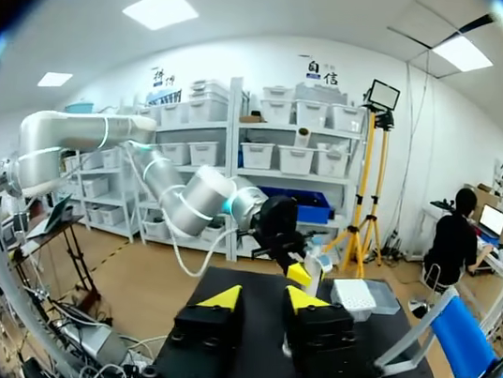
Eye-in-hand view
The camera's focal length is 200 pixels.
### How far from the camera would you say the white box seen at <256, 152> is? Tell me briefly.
1.66 meters from the camera.

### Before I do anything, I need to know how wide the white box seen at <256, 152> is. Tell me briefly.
About 0.25 meters.

